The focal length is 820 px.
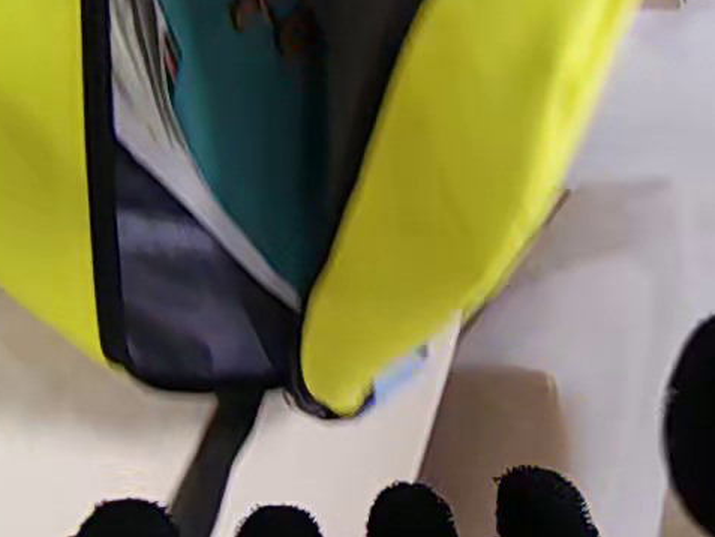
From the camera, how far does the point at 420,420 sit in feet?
1.694

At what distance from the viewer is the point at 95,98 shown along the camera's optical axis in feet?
0.622

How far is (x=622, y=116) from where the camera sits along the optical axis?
836 mm

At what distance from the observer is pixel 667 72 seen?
842mm

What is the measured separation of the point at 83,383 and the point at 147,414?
31mm

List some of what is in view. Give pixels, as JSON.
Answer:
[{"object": "teal-covered book", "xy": [233, 90]}]

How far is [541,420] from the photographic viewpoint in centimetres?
60.6

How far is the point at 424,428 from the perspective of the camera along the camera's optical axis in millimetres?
526

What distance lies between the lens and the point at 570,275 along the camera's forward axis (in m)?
0.706

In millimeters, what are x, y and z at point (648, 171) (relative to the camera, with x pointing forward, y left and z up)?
(779, -285, 95)

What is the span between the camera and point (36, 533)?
26.0cm

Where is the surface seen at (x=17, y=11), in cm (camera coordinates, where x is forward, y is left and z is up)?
(18.8, 6.8, 5.2)

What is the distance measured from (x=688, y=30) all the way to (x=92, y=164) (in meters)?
0.826
